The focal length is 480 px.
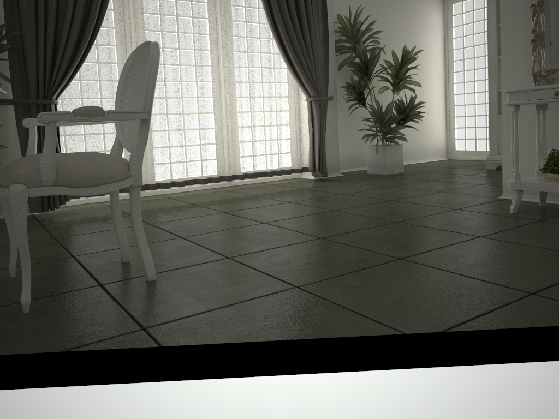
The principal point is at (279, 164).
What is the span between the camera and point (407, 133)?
277 inches

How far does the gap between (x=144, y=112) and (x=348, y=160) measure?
15.3 feet

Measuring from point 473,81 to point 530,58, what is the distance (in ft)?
12.4

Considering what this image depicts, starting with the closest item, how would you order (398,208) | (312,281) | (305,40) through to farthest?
(312,281), (398,208), (305,40)

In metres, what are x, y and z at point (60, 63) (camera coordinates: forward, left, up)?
(4.05, 1.84, 0.84)

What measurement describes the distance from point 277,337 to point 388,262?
0.88 meters

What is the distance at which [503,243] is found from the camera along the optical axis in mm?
2403

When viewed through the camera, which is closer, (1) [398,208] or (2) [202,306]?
(2) [202,306]

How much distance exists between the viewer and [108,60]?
4307 millimetres

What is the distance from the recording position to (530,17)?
346 centimetres

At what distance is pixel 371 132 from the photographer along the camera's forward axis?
665 cm

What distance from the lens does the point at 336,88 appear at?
589 centimetres

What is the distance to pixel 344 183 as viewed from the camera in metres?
5.20

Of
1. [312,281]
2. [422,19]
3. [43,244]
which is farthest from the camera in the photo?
[422,19]

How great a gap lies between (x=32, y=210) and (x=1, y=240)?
871 mm

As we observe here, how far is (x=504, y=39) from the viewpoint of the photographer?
3632mm

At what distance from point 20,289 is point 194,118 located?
2.99 meters

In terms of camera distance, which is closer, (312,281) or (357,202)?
(312,281)

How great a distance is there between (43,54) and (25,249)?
2.60 metres

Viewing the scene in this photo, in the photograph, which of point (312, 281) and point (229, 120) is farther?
point (229, 120)

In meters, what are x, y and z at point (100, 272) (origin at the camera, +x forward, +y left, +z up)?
(2.25, 0.83, -0.51)

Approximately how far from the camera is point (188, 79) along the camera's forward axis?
4.76 m

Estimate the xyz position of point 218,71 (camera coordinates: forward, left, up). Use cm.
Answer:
(499, 63, 96)
